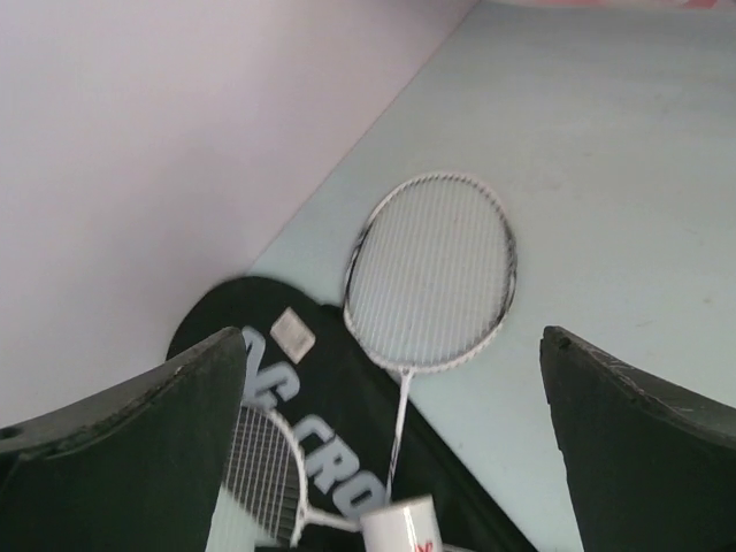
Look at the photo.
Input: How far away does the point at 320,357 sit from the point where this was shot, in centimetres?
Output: 57.8 centimetres
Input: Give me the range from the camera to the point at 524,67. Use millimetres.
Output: 602 millimetres
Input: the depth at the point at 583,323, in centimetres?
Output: 46.7 centimetres
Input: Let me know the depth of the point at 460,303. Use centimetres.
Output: 53.1 centimetres
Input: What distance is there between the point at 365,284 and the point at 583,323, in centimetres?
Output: 24.9 centimetres
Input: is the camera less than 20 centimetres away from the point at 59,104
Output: no
